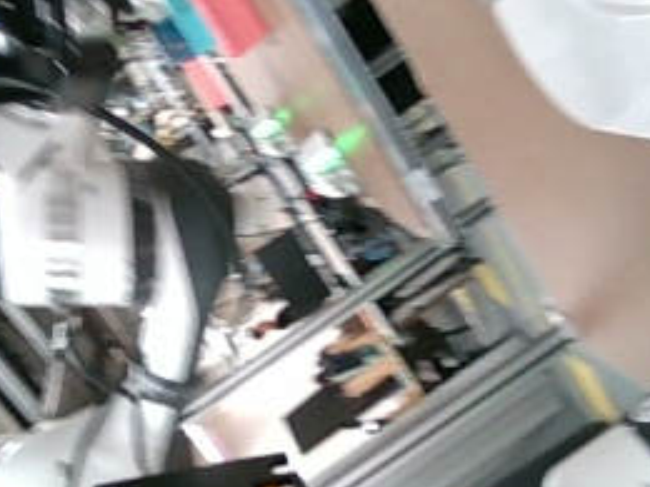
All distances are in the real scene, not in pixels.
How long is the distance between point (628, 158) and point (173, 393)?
575 mm

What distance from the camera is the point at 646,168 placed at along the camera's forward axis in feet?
3.049

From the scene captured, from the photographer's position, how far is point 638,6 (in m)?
0.415

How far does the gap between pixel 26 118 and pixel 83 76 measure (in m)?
0.038

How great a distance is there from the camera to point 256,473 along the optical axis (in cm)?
15.8

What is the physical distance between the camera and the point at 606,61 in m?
0.475

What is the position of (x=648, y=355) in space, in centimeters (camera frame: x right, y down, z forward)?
(42.5, 15.0, 127.7)

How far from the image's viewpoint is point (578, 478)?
881 mm

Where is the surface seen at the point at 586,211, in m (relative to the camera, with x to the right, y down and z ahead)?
(0.307, -0.036, 1.164)

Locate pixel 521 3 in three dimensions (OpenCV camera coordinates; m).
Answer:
(0.101, -0.123, 0.524)

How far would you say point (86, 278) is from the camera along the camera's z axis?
1.625ft

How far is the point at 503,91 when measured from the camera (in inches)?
45.96

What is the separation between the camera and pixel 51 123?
1.602 feet

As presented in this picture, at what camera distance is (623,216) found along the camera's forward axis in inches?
41.59
